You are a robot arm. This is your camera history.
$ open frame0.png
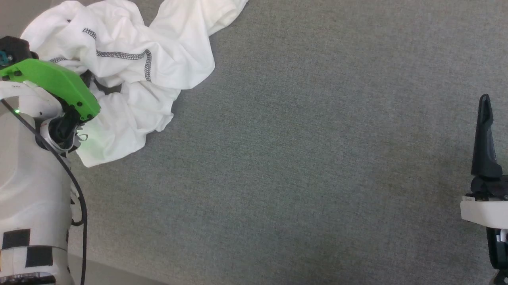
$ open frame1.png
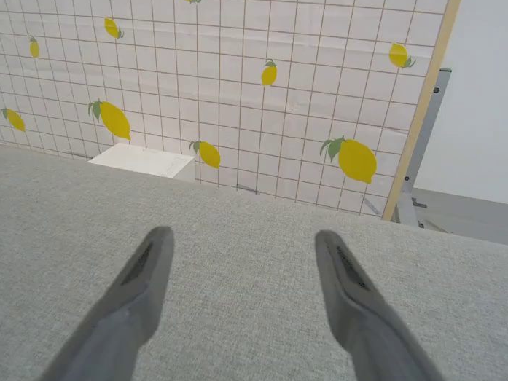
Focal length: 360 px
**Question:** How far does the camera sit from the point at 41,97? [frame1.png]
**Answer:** 92.0 cm.

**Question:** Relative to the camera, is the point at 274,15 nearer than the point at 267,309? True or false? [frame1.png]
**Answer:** False.

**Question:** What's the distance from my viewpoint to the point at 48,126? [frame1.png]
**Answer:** 95.8 cm.

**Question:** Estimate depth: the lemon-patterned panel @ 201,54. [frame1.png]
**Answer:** 75.2 cm.

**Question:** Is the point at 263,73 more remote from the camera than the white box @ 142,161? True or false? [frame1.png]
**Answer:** False.

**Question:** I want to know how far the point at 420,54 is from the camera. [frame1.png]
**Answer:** 64.9 cm.

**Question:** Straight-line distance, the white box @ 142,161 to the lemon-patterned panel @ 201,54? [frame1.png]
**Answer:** 28.1 cm.

